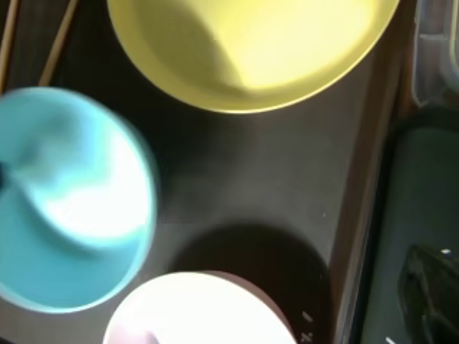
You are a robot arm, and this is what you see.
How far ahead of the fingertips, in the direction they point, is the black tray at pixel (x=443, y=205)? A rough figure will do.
141mm
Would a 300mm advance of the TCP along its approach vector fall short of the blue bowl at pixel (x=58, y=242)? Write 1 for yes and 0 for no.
0
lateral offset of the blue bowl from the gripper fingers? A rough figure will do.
69mm to the left
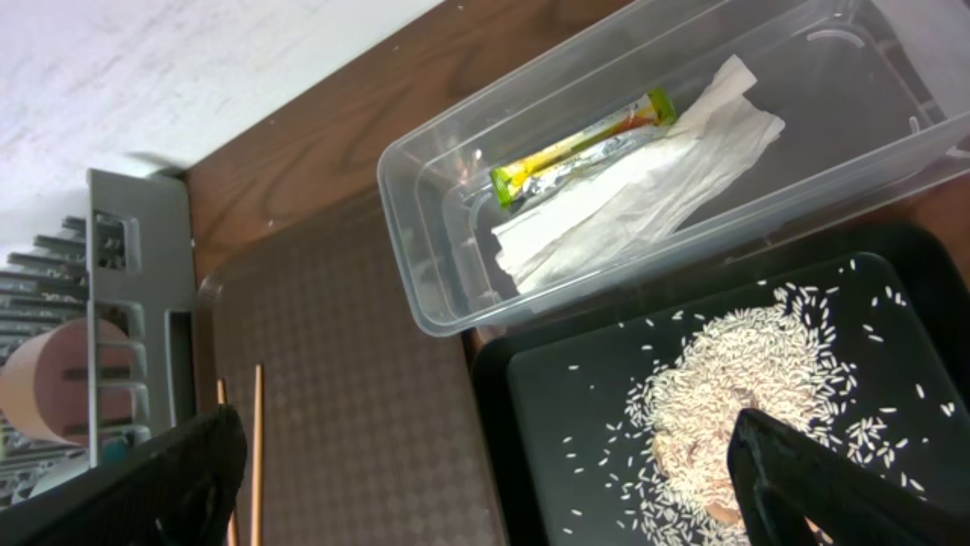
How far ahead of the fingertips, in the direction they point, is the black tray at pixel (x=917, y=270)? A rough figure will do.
179mm
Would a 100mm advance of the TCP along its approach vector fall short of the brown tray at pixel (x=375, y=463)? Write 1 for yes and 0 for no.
1
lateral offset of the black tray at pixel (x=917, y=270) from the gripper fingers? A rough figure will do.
244mm to the right
